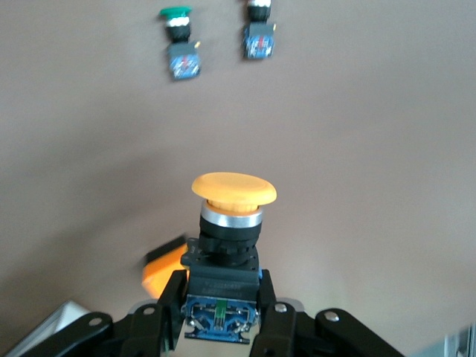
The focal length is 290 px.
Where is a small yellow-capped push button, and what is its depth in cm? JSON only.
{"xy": [236, 193], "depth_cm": 13.3}
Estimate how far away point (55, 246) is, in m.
0.418
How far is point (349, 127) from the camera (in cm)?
46.6
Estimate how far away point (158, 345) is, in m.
0.088
